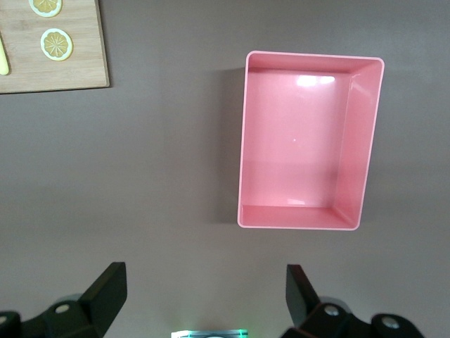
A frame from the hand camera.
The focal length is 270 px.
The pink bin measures 25.4 centimetres across.
